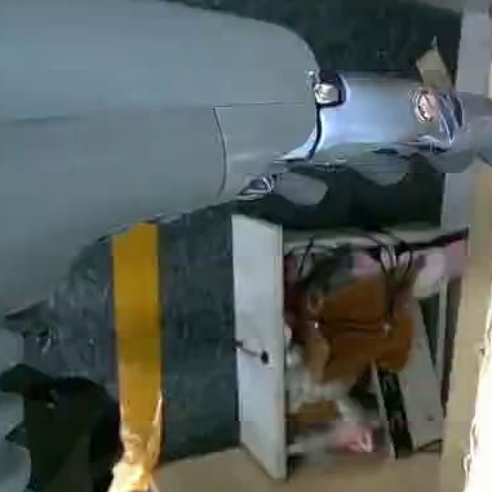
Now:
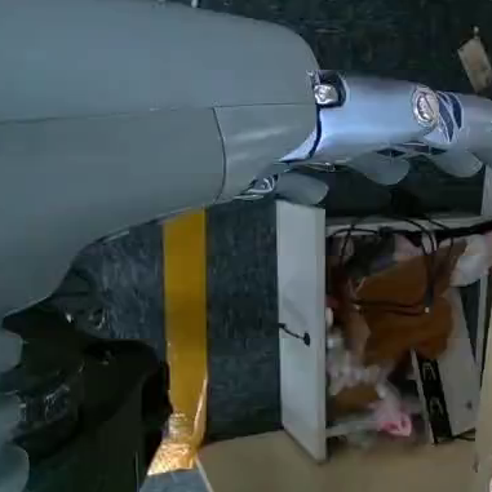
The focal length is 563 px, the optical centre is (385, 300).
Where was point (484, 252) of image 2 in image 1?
[444, 265]
